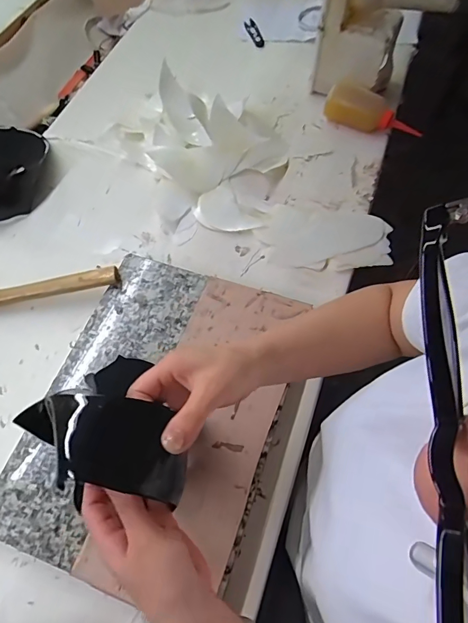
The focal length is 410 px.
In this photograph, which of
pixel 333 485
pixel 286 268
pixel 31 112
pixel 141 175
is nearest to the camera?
pixel 333 485

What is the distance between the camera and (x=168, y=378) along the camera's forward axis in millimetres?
340

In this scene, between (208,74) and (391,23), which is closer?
(391,23)

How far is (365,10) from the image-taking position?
678 millimetres

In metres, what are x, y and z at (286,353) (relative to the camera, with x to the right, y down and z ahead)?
(0.050, 0.040, 0.397)

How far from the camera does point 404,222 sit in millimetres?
1747

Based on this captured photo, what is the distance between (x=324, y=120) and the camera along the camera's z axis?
0.753m

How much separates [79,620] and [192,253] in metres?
0.465

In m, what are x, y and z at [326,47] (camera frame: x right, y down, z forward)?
(0.148, -0.422, 0.658)

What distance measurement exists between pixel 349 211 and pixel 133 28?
0.672 m

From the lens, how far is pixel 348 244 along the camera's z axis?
0.619 metres

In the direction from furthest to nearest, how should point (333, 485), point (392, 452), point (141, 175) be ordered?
point (141, 175), point (333, 485), point (392, 452)

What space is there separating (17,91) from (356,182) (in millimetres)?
650

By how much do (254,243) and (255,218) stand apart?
0.047 meters

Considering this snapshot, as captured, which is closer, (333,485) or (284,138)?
(333,485)

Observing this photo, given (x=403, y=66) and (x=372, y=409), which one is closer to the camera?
(x=372, y=409)

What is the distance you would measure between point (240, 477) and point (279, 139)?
0.549 metres

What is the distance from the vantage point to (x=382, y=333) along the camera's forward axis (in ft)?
1.438

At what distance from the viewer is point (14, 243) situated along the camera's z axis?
0.652 meters

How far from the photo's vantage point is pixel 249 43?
87.1cm

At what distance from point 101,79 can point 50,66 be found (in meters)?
0.110

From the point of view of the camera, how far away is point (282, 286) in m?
0.586

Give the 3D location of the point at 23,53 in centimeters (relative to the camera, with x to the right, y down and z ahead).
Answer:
(-39.9, -49.0, 78.2)
